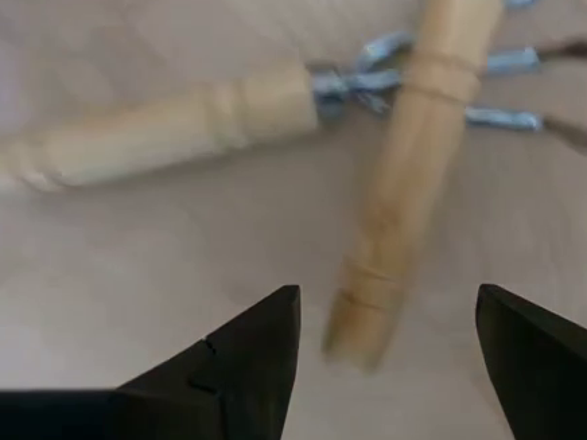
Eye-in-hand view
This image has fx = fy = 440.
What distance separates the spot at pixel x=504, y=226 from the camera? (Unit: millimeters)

About 118 millimeters

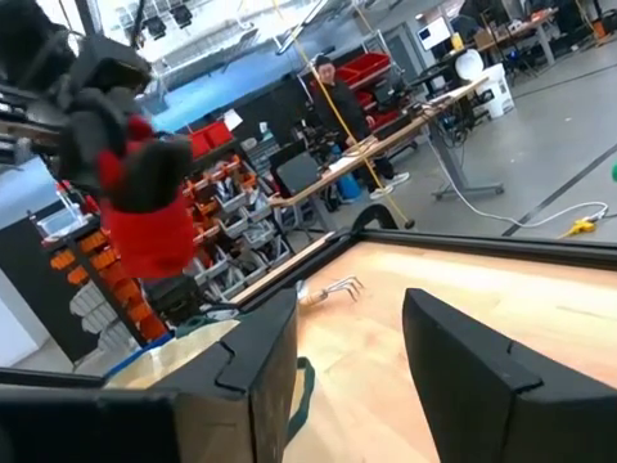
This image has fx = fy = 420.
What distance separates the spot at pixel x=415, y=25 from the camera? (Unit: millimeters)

About 5153 millimeters

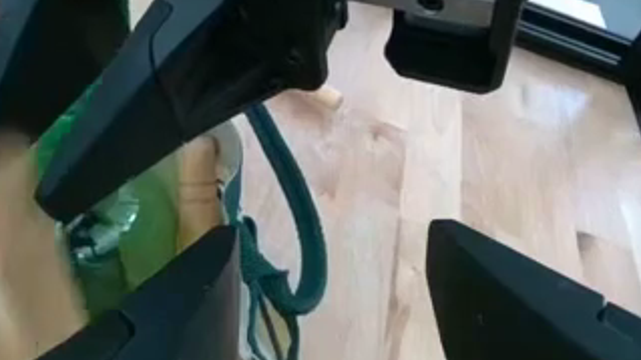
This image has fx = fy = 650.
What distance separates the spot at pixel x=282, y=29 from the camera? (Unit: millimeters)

About 159 millimeters

